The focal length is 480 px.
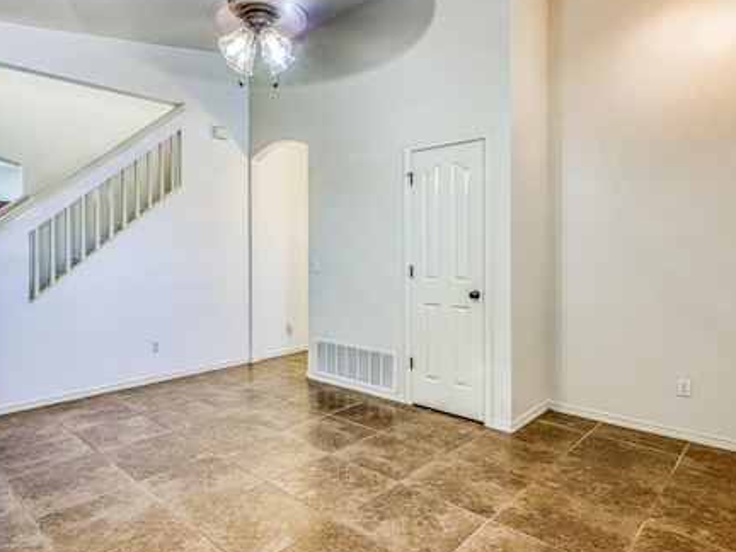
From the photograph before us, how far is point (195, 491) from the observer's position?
255 centimetres

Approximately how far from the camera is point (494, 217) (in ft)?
11.6

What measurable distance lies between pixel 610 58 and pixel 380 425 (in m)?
3.14

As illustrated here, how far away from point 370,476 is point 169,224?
10.4 feet

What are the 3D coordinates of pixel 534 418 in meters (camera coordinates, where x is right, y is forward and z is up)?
(1.21, 3.82, -1.06)

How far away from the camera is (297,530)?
7.38 ft

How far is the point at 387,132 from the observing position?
4083mm

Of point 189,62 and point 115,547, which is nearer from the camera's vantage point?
point 115,547

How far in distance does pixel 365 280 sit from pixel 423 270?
62 cm

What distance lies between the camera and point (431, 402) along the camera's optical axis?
397 cm

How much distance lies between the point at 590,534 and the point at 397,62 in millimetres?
3442

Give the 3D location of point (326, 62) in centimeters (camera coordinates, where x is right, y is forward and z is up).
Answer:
(-42, 447, 204)

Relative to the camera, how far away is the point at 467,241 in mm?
3677

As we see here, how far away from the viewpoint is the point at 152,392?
4.24 meters

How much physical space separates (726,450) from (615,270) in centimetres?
129

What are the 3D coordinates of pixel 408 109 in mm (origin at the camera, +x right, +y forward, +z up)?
(305, 3935, 1363)

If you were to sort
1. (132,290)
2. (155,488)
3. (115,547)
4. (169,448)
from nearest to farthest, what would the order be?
(115,547), (155,488), (169,448), (132,290)

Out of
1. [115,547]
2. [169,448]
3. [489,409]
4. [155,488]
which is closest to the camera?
[115,547]

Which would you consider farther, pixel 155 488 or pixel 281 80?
pixel 281 80

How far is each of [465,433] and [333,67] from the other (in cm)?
335

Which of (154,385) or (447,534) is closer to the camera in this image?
(447,534)

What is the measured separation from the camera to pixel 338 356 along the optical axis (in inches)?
180

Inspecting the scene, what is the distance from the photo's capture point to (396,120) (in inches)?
158
